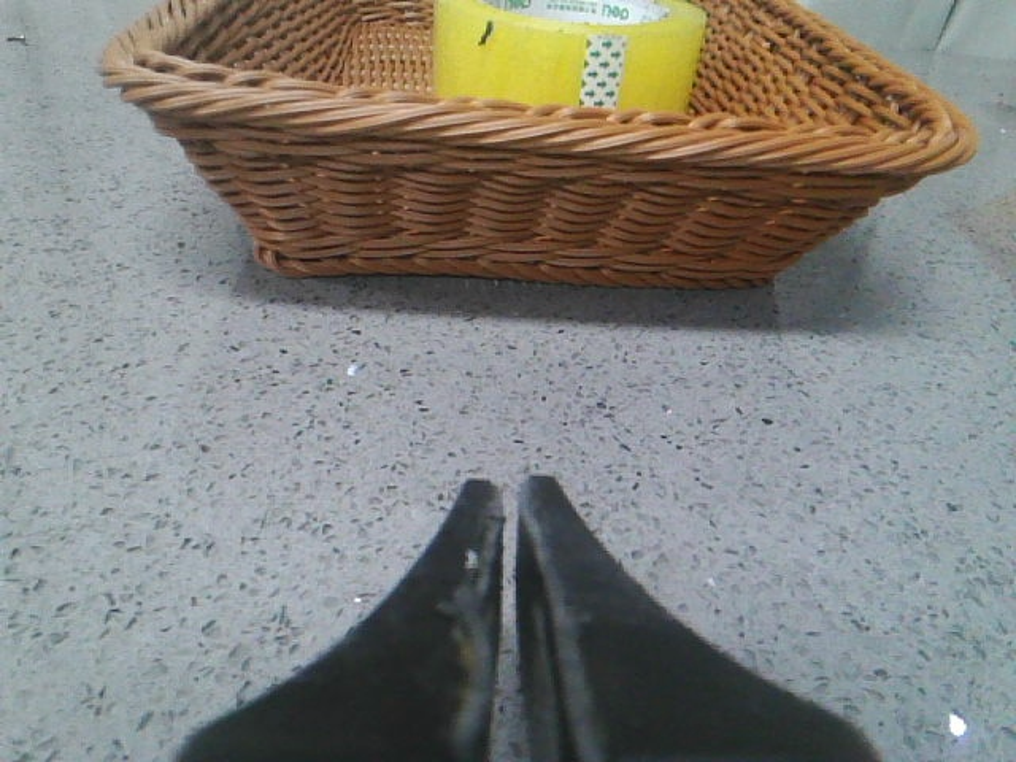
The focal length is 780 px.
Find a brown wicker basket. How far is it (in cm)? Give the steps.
Location: (542, 177)
Opposite edges: (181, 143), (975, 143)
Size in the image = 975 - 181 = 794 px
Real size ≈ 21.2 cm
Depth = focal length · real size / size in the image = 780 · 21.2 / 794 = 20.8 cm
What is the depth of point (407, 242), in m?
0.24
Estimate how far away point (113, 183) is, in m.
0.29
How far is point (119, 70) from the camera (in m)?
0.19
